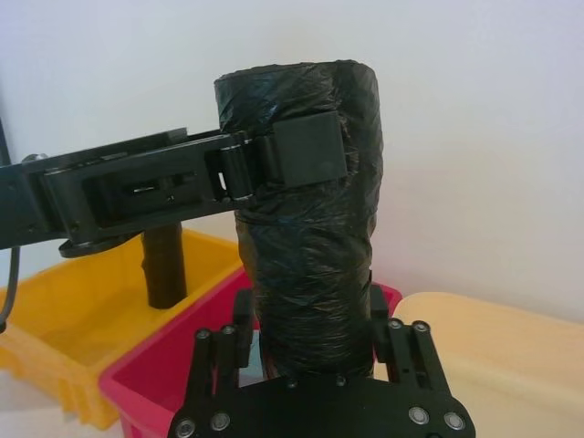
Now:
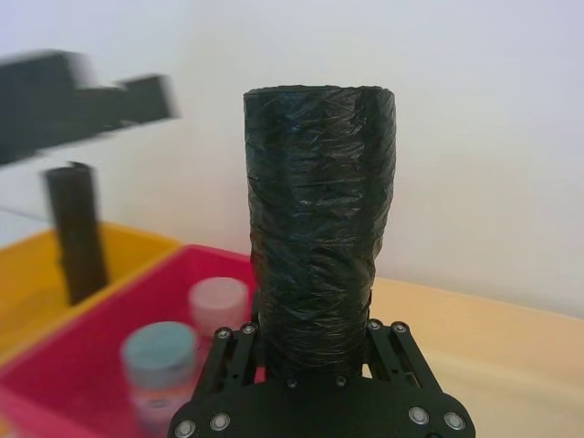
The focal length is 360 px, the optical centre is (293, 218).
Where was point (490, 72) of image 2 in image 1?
[535, 85]
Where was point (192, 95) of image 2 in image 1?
hidden
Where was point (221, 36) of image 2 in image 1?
[258, 42]
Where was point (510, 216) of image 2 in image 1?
[549, 230]
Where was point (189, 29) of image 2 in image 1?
[226, 36]
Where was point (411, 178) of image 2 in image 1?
[447, 189]
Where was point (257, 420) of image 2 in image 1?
on the gripper
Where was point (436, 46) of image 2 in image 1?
[480, 57]
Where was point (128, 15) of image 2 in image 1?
[165, 21]
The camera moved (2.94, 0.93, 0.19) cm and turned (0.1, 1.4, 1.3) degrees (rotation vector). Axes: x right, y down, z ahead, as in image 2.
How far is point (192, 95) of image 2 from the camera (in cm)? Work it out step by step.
In image 1: hidden, so can't triangulate
Depth: about 45.9 cm
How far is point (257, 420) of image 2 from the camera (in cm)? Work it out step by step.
In image 1: it moves with the camera, so can't triangulate
Depth: about 10.2 cm
